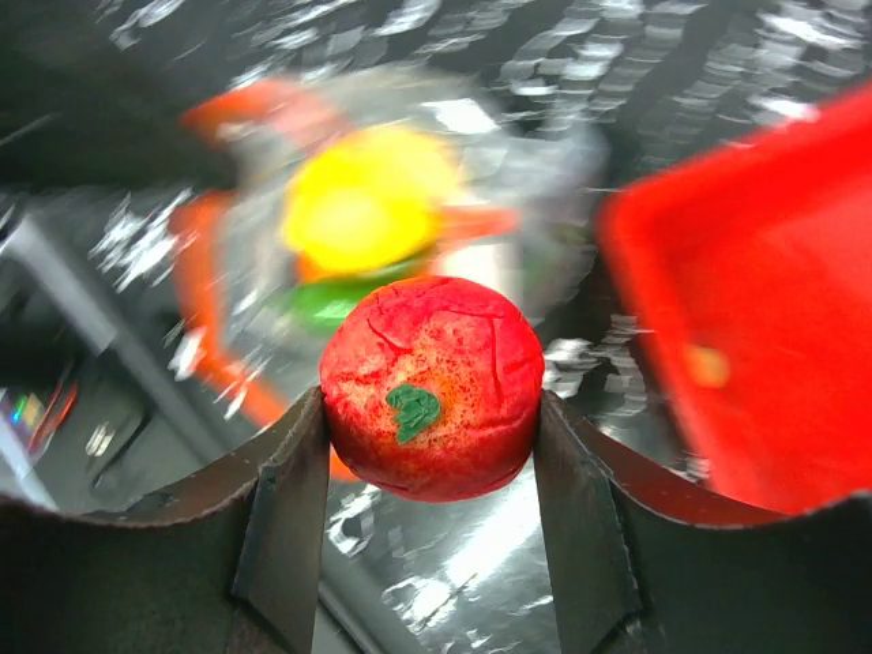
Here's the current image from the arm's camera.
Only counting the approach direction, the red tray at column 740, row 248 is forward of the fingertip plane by 15.2 cm.
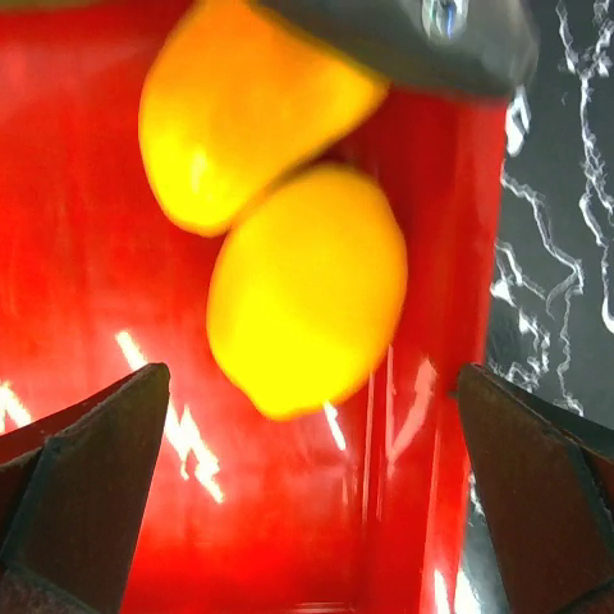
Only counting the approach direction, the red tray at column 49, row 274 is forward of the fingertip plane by 6.7 cm.
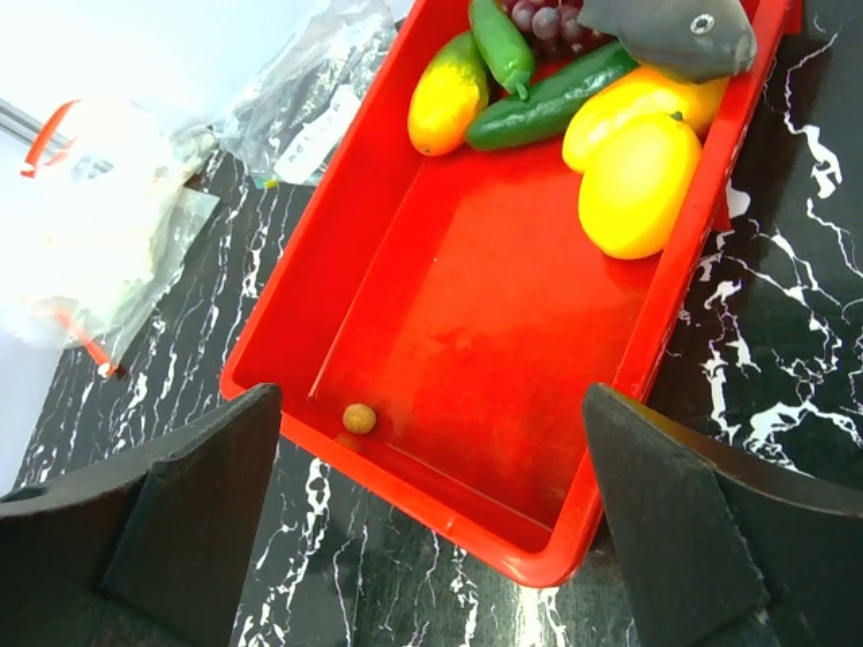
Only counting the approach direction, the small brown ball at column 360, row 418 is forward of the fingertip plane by 11.5 cm.
